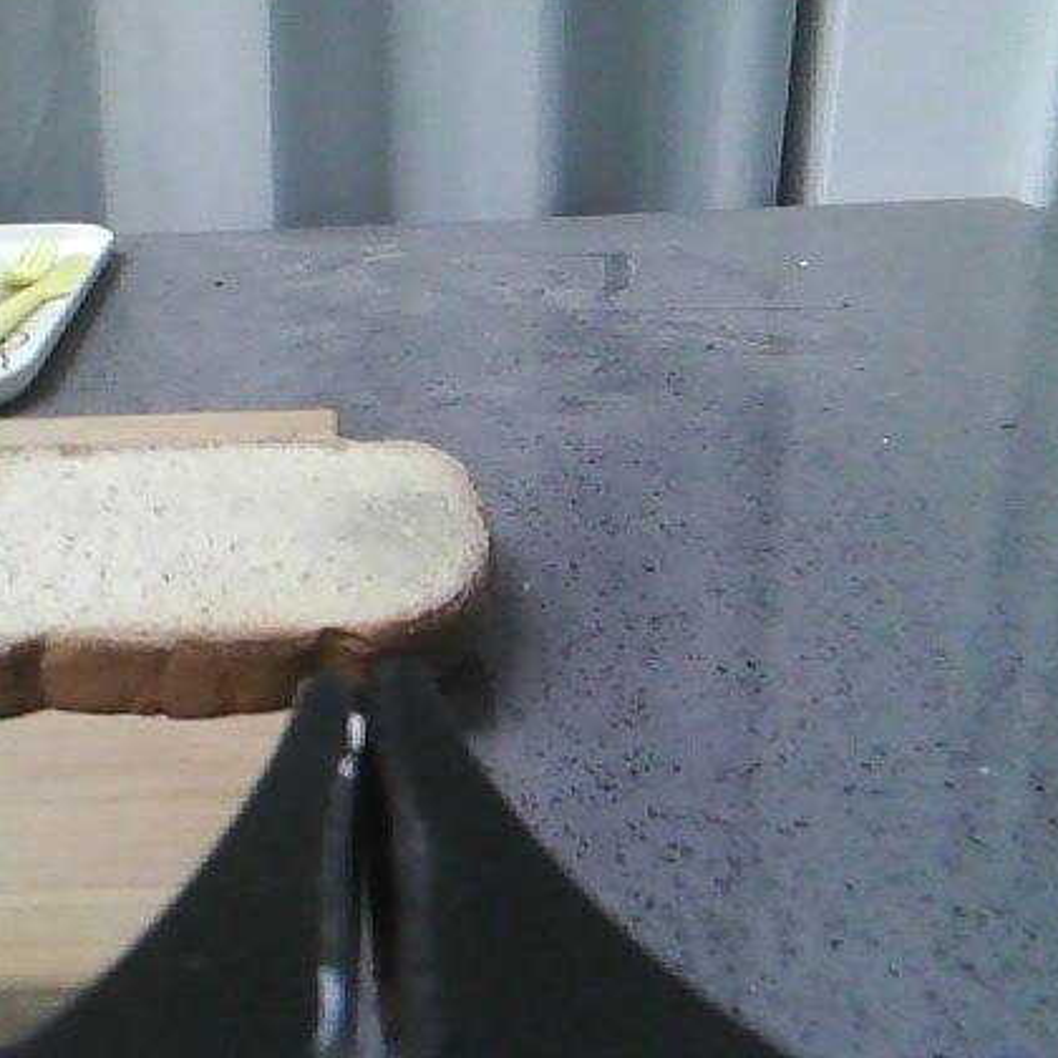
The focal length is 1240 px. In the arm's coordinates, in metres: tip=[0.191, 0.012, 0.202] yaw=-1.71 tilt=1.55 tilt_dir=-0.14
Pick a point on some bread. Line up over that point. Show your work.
Bread: at (177, 580)
Going straight down, the gripper lands: below the image
Error right in the image: about -0.049 m
Error up in the image: about 0.156 m
Image right, in the arm's axes = (cos(yaw), sin(yaw)) = (cos(-1.71), sin(-1.71)) = (-0.139, -0.990)
Image up, in the arm's axes = (-sin(yaw), cos(yaw)) = (0.990, -0.139)
Move = error right * image right + error up * image up = -0.049 * (-0.139, -0.990) + 0.156 * (0.990, -0.139) = (0.161, 0.027) m
New position = tip + move = (0.191, 0.012) + (0.161, 0.027) = (0.352, 0.039) m
Distance to move = sqrt(0.161^2 + 0.027^2) = 0.163 m
Lined up to begin with (within 0.02 m)? 0.163 >= 0.02, so no
